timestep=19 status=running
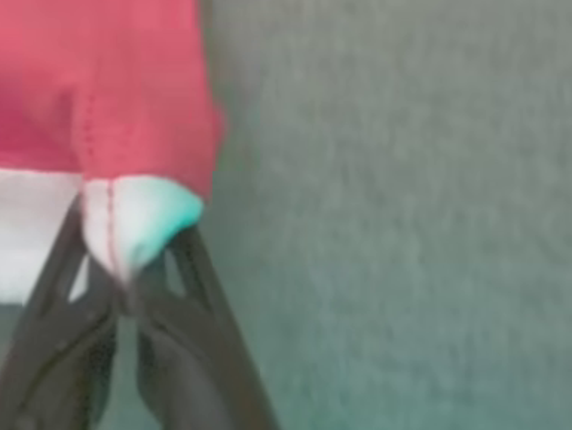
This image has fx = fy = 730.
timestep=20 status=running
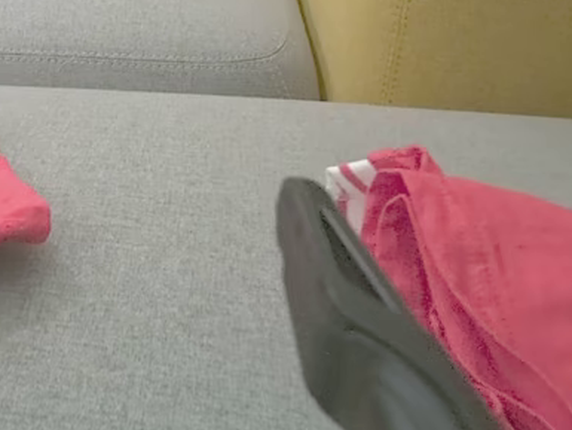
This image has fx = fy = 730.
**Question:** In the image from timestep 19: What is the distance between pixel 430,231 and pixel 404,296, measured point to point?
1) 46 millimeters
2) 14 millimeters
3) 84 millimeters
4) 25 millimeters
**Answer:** 2)

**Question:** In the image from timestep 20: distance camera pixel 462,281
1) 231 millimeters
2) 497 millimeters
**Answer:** 1)

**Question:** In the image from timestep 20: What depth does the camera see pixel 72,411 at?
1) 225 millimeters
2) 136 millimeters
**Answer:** 1)

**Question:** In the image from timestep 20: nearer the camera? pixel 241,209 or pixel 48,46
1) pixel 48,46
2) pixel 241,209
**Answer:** 2)

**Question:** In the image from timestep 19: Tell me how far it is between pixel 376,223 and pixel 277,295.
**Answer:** 24 millimeters

